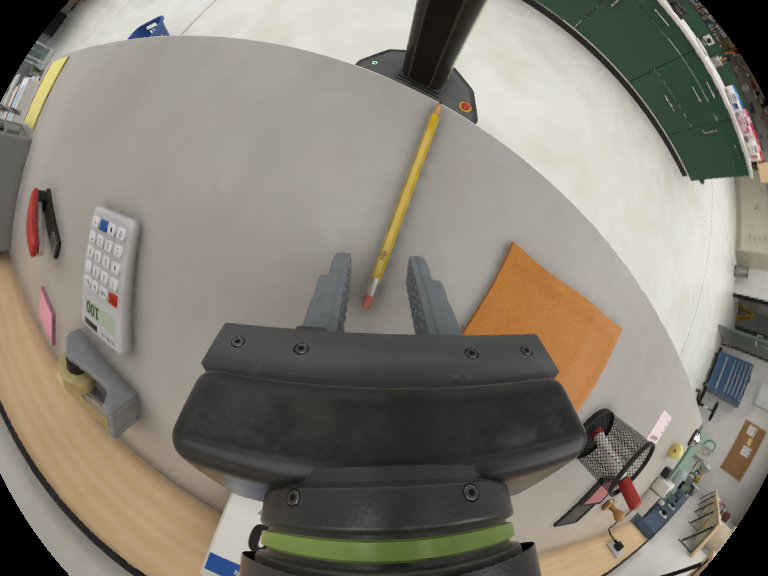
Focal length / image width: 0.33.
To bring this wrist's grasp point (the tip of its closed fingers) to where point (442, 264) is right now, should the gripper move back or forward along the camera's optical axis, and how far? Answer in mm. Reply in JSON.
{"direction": "forward", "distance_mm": 25}

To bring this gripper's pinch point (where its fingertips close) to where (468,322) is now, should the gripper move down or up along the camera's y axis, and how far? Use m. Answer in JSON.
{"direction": "down", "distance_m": 0.040}

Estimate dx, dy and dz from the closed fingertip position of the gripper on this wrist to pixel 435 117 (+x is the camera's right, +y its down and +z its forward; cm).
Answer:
(4.2, -11.8, 0.1)

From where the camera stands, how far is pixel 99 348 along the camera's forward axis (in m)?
0.180

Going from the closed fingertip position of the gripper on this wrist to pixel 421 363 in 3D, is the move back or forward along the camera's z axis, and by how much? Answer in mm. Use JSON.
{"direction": "back", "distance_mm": 94}

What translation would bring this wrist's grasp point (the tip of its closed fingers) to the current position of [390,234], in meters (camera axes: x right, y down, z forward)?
(0.008, -0.025, 0.013)

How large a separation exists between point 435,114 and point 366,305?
156 millimetres

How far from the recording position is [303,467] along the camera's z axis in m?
0.041

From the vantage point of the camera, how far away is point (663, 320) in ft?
4.132

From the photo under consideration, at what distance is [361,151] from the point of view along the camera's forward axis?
0.566ft

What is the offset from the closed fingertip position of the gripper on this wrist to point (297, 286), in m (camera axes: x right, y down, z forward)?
(-0.062, 0.012, 0.022)

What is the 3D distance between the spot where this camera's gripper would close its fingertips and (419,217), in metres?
0.052

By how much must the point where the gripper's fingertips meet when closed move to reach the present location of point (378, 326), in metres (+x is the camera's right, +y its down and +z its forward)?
(-0.001, 0.042, 0.030)

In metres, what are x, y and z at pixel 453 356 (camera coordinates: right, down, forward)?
(0.020, 0.020, 0.072)

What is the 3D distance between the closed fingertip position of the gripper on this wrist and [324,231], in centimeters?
5.2

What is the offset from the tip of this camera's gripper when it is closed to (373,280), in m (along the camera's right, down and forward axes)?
(-0.004, 0.007, 0.017)

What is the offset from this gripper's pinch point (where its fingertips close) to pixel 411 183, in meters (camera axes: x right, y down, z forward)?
(0.023, -0.061, 0.008)

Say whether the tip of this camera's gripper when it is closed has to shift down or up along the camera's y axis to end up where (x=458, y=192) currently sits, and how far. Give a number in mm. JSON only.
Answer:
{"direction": "up", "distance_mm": 60}
